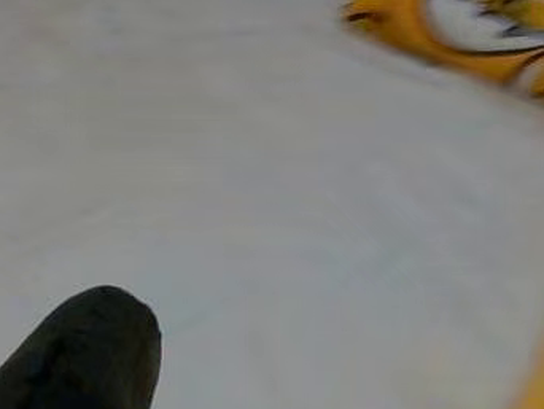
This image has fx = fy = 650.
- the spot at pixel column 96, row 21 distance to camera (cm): 72.7
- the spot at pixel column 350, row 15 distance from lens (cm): 68.6
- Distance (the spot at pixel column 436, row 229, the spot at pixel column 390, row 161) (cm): 8.5
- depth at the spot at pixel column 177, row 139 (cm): 51.5
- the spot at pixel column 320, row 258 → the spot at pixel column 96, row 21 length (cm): 46.0
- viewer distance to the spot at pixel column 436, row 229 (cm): 40.6
